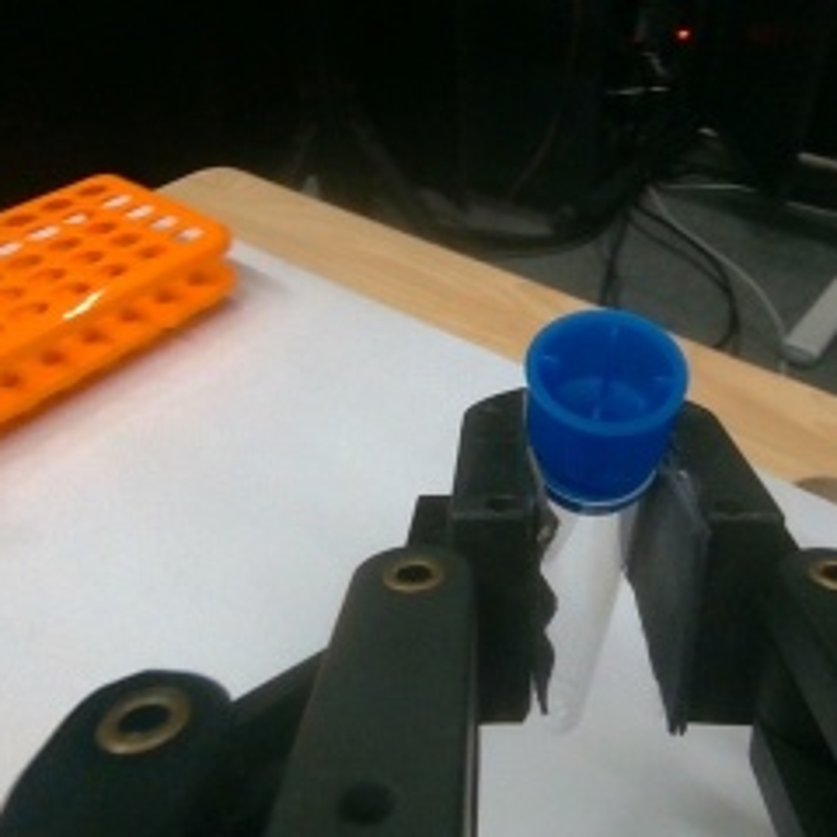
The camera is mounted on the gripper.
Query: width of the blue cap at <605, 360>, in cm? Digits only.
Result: 1.6
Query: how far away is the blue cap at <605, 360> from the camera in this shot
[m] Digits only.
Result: 0.086
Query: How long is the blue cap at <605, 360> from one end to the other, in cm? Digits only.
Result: 2.2
